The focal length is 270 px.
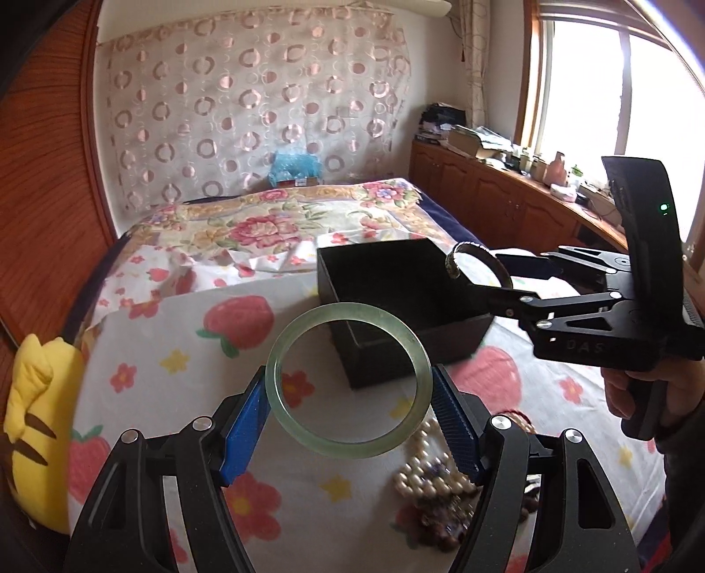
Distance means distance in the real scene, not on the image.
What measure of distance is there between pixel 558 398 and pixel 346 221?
0.998 metres

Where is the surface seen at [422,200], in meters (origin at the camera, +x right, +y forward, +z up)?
(0.356, 1.279, 0.504)

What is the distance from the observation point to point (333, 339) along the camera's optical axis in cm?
24.8

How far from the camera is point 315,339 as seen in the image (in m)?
0.248

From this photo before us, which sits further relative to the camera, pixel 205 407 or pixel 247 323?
pixel 247 323

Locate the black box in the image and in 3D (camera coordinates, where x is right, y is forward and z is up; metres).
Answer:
[398,282], at (0.052, 0.299, 0.019)

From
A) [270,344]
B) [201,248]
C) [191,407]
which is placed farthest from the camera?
[201,248]

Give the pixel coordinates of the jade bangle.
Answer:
(347, 381)

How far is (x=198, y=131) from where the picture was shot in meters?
1.375

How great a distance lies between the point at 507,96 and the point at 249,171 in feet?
6.579

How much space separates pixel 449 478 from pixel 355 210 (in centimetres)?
115.1

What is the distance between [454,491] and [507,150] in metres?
1.942

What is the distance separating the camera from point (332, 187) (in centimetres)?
129.0

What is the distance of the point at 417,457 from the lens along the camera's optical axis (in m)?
0.166

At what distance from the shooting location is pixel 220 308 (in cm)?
27.0

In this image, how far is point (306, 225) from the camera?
3.379 ft

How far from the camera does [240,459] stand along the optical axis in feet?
0.228

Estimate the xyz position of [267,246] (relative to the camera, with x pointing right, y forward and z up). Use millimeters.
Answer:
(-292, 896, 184)

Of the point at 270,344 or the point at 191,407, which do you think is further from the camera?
the point at 270,344
